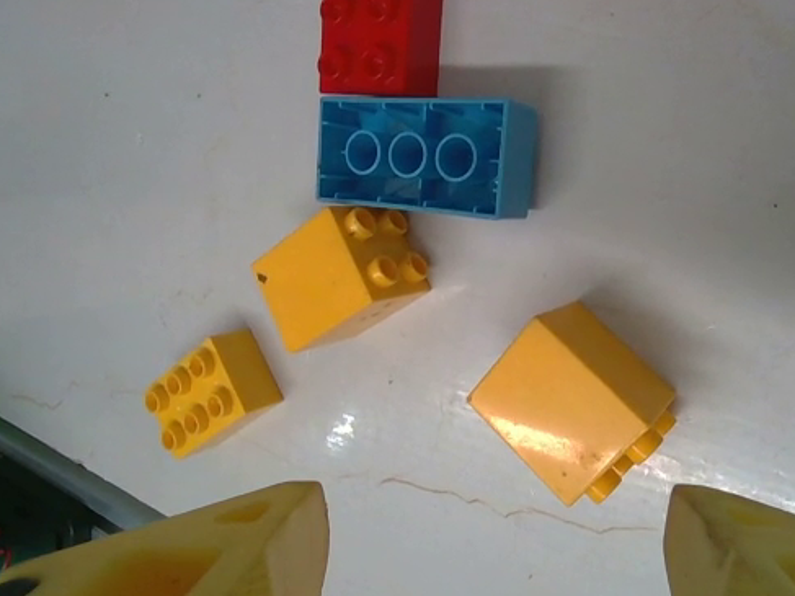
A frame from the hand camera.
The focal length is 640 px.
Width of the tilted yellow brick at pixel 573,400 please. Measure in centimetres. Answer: 4 centimetres, roughly.
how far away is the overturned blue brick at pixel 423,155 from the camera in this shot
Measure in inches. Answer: The depth is 7 inches.
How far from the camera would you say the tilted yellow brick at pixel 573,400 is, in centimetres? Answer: Its depth is about 16 centimetres.
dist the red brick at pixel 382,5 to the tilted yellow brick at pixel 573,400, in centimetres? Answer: The distance is about 12 centimetres.
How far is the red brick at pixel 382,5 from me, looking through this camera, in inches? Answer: Approximately 7 inches.
